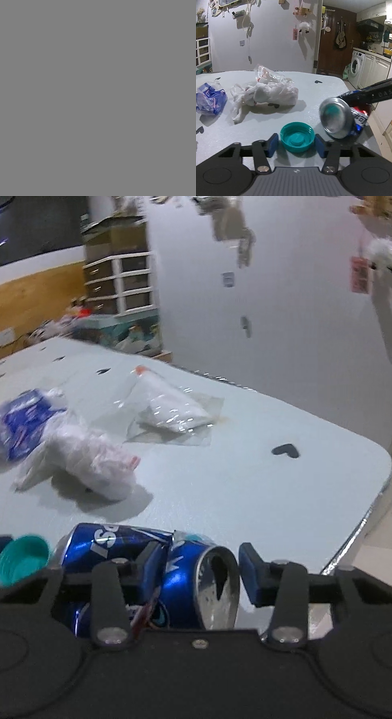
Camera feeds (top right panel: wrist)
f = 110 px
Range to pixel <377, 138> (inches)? Approximately 40.8 inches.
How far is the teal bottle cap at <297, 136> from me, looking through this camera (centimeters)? Depth: 15.2 centimeters.
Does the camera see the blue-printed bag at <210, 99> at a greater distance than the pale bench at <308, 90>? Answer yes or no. no
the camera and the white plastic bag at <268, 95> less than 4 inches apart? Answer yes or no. no
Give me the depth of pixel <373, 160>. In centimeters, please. That's 5.4 centimeters.
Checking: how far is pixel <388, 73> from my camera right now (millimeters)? 1102 millimeters.
